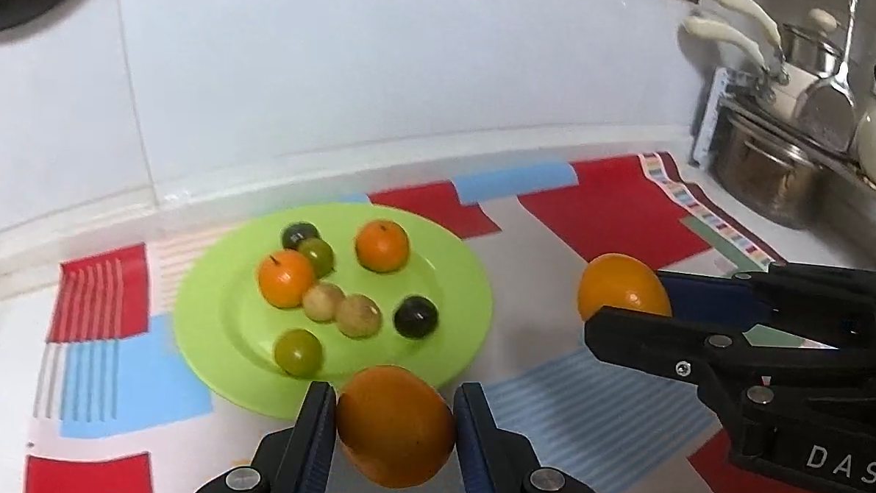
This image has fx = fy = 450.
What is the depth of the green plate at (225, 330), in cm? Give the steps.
Physical size ≈ 21.7 cm
Opposite edges: (175, 338), (485, 272)
Apparent size = sqrt((485 - 175)^2 + (338 - 272)^2) = 317 px
Distance from the camera = focal length * physical size / apparent size = 450 * 21.7 / 317 = 30.8 cm
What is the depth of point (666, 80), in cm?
48.5
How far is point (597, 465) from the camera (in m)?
0.219
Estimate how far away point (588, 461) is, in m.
0.221
